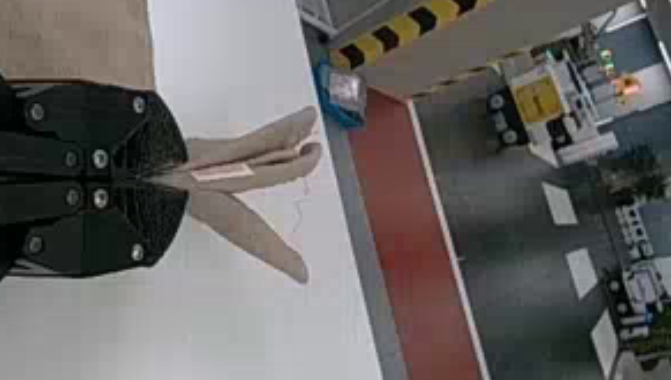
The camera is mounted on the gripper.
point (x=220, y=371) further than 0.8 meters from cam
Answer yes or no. no
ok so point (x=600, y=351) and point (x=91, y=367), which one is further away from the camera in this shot point (x=600, y=351)
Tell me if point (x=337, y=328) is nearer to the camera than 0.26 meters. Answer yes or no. no
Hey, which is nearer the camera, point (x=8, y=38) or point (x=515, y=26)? point (x=8, y=38)
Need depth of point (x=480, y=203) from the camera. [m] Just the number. 3.905
